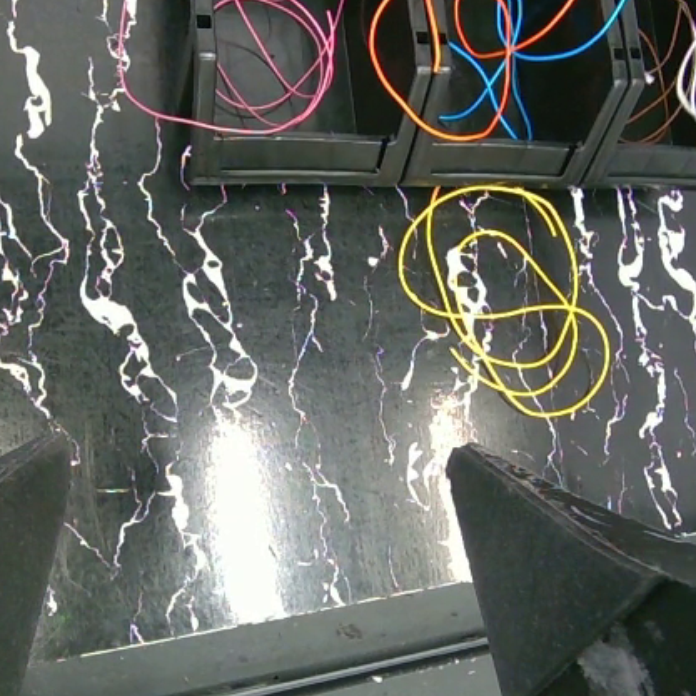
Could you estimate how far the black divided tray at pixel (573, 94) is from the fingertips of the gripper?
Roughly 35.1 cm
